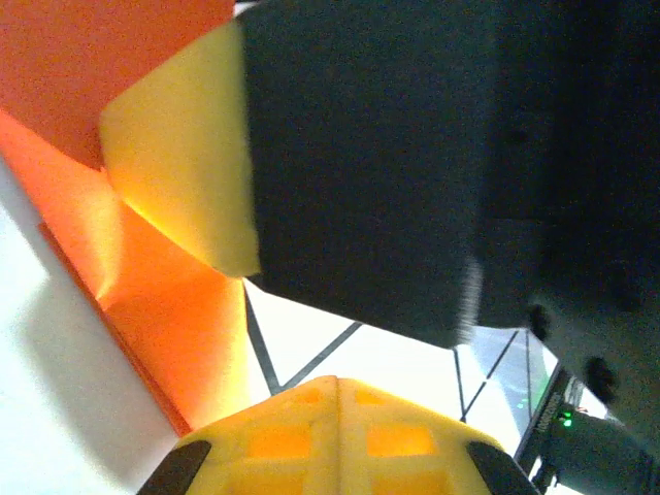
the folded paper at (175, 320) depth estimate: 8.9 centimetres
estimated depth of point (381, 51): 4.7 centimetres
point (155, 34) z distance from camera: 8.1 centimetres
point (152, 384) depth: 8.7 centimetres
